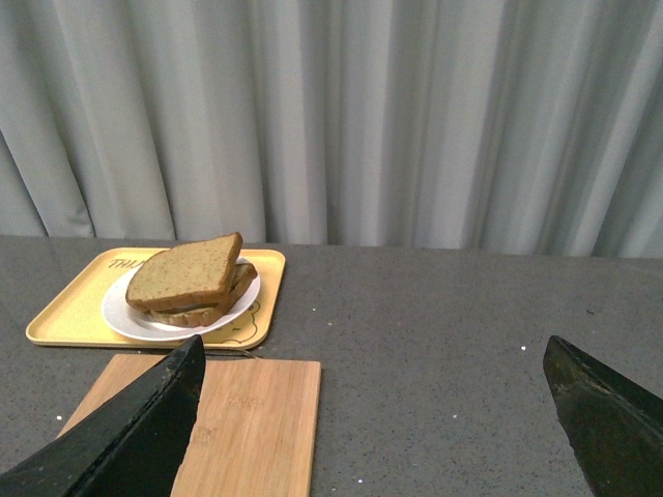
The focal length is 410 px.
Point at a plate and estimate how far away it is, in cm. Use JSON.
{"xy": [125, 320], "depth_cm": 51.4}
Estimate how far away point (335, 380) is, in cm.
46.0
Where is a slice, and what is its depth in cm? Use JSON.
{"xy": [188, 274], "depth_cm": 51.0}
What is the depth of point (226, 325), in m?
0.54
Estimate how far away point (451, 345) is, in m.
0.51
